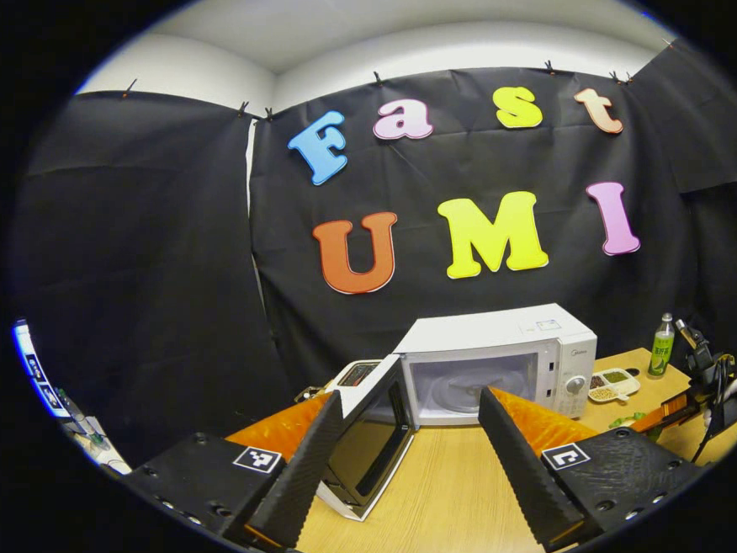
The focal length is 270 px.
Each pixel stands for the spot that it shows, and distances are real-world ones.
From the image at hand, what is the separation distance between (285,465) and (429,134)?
1041 millimetres

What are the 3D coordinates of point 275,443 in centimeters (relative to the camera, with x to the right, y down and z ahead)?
(-4.2, 7.6, 8.6)

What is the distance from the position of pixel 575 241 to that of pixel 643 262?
0.31 metres

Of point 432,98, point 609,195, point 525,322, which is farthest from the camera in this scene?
point 432,98

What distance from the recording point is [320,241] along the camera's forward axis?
933mm

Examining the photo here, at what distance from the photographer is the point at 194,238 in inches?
29.91

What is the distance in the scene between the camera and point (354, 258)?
3.011ft

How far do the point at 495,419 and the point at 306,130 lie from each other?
1.18 m

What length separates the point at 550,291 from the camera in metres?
0.72

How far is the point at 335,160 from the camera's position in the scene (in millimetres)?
928

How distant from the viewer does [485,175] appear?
2.592 ft

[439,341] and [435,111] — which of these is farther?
[435,111]

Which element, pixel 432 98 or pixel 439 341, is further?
pixel 432 98

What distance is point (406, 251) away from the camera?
87.4 centimetres

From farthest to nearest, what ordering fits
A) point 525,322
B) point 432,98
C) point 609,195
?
point 432,98, point 609,195, point 525,322

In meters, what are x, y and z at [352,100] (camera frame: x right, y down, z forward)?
(-0.110, -0.839, 0.914)

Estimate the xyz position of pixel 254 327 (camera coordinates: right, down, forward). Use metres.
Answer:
(-0.417, 0.205, 0.897)

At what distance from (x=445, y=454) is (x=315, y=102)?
143.2 cm

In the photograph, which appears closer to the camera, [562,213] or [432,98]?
[562,213]

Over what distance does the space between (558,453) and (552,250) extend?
866 millimetres

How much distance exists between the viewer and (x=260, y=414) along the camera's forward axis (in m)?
0.83

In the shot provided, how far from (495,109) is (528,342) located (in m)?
0.94

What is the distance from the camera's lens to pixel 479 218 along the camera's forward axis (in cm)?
80.3
